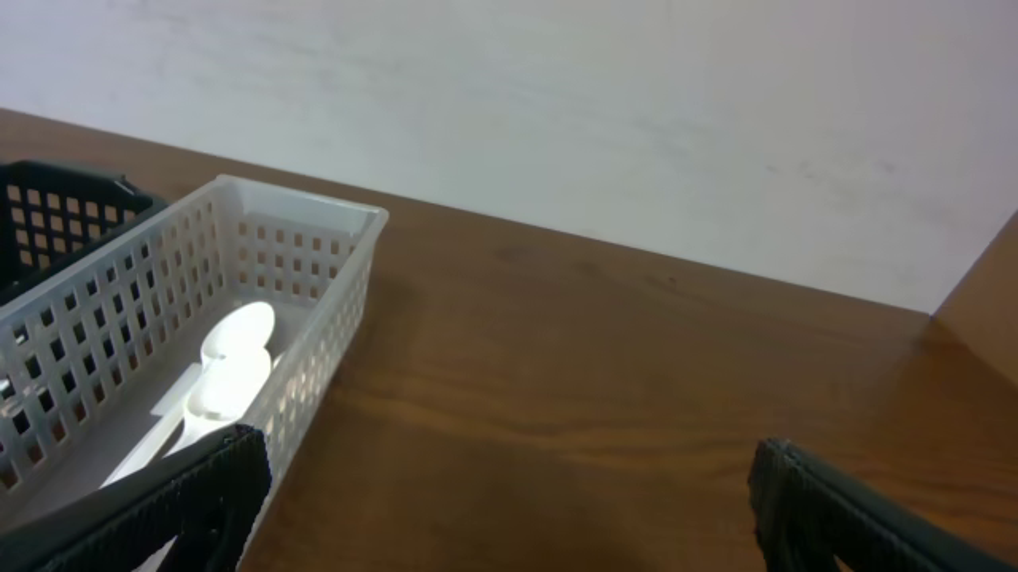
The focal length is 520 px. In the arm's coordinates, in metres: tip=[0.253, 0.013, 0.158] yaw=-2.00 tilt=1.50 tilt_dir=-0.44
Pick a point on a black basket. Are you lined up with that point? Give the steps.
Black basket: at (72, 207)
Spot straight below the gripper: below the picture
Offset right in the picture ≈ -0.282 m
Offset up in the picture ≈ 0.257 m
Picture right, in the arm's axes = (cos(yaw), sin(yaw)) = (cos(-2.00), sin(-2.00)) = (-0.416, -0.909)
Picture up, in the arm's axes = (-sin(yaw), cos(yaw)) = (0.909, -0.416)
Move = offset right × picture right + offset up × picture up = -0.282 × (-0.416, -0.909) + 0.257 × (0.909, -0.416) = (0.351, 0.149) m
Target = tip + move = (0.253, 0.013) + (0.351, 0.149) = (0.604, 0.162) m
Distance to move = √(0.351² + 0.149²) = 0.381 m
Lined up (within 0.02 m)? 0.381 ≥ 0.02, so no
